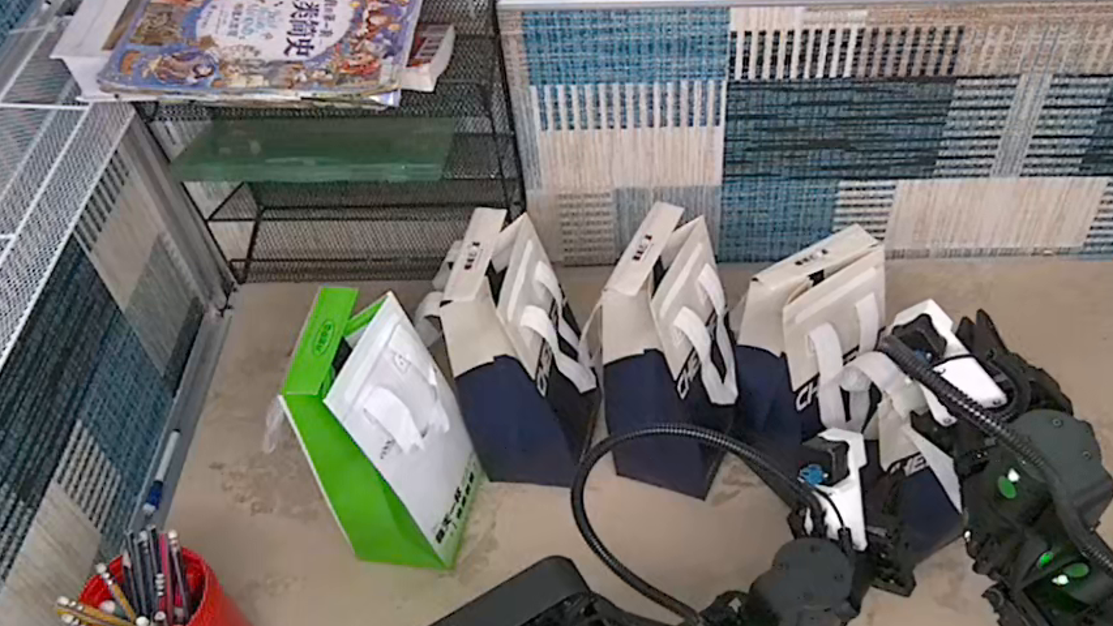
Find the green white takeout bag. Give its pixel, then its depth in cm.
(375, 420), 80.8 cm
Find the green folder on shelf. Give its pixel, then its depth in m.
(275, 149), 1.000 m
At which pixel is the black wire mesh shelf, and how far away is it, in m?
(279, 191), 1.159 m
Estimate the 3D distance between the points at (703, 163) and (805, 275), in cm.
36.9
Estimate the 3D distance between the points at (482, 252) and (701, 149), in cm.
38.4
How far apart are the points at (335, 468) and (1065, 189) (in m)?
0.90
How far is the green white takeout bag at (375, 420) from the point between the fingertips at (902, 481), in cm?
45.4
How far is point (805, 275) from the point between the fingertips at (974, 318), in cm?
14.1
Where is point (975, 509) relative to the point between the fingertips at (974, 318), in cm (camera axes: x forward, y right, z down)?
-11.7, -3.7, 13.7
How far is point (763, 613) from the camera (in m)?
0.70
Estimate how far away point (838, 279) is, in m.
0.84
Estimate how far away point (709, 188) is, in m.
1.19
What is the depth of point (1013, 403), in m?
0.72
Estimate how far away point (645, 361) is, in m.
0.92
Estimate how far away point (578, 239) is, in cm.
123.0
